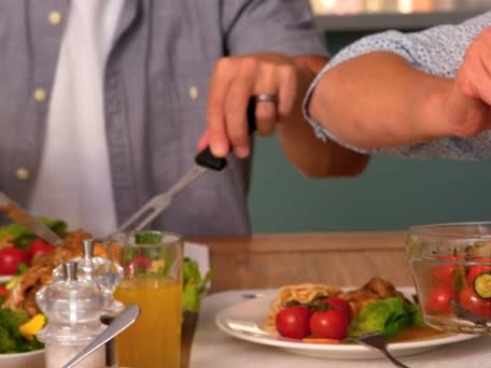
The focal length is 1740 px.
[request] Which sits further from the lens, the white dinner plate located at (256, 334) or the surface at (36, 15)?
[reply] surface at (36, 15)
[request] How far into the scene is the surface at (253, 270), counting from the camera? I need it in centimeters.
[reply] 221.2
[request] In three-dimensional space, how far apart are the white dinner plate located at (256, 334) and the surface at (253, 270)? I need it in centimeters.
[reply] 45.7
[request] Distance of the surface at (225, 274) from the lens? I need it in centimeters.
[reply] 218.2
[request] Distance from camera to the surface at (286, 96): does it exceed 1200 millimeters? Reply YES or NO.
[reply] YES
